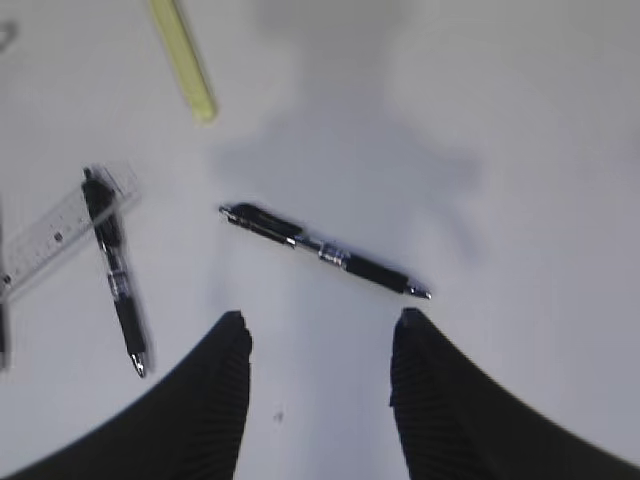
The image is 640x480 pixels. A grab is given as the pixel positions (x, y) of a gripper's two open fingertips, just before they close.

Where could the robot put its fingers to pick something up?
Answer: [[311, 272], [331, 226]]

